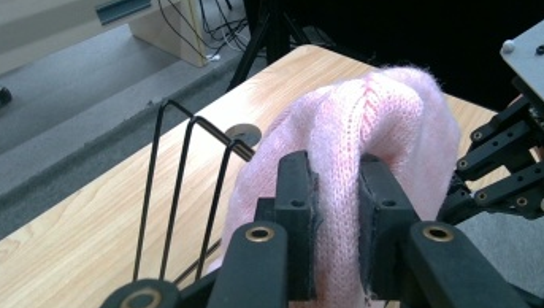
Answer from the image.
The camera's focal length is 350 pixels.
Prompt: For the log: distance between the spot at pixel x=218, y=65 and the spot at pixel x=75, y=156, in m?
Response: 0.745m

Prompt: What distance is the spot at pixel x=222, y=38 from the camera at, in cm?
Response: 187.7cm

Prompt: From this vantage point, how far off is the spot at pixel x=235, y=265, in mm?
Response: 61mm

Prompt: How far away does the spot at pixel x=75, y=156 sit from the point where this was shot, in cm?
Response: 129.6cm

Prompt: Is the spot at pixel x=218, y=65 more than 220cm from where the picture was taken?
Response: No

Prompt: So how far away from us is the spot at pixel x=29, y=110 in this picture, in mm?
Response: 1496mm

